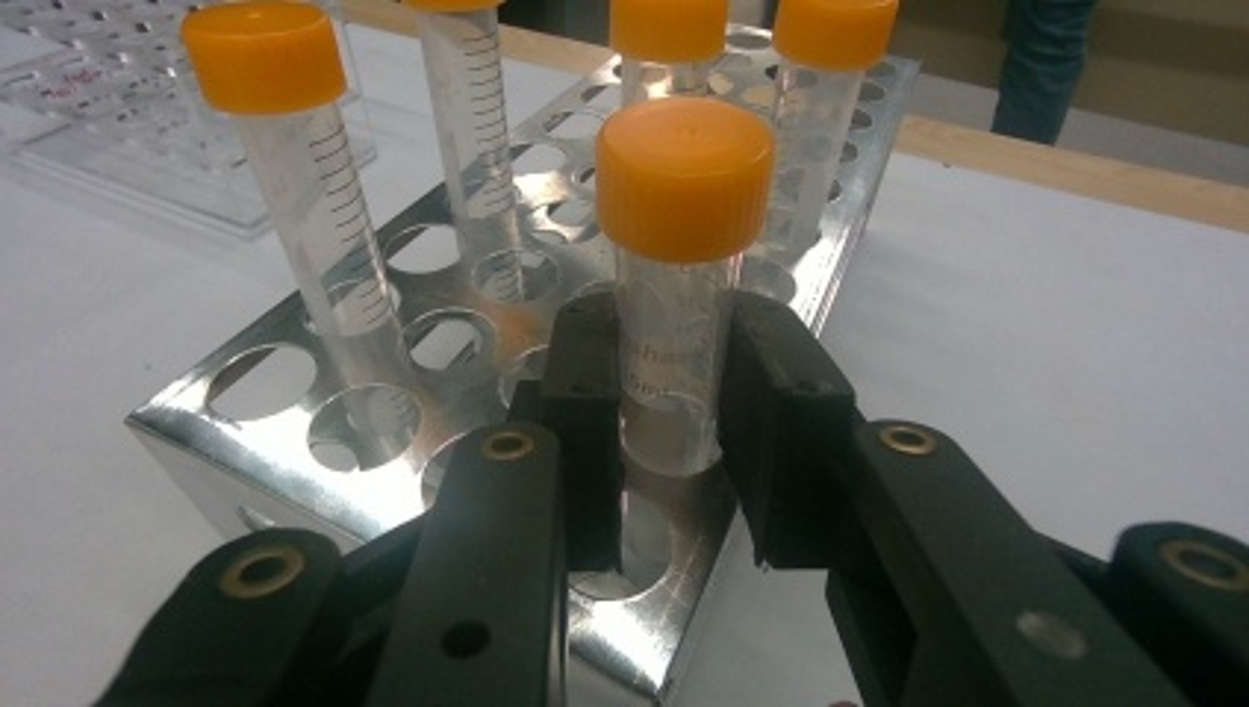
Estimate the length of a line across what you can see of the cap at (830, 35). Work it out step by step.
True span ≈ 2.0 cm
Endpoints: (773, 35), (888, 35)
Span in pixels = 888 - 773 = 115 px
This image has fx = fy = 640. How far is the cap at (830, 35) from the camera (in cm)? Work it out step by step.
Depth = focal length × true span / span in pixels = 640 × 2.0 / 115 = 11.1 cm
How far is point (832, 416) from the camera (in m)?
0.075
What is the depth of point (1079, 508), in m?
0.192
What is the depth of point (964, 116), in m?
1.336
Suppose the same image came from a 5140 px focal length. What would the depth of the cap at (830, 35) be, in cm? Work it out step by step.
Depth = focal length × true span / span in pixels = 5140 × 2.0 / 115 = 89.4 cm
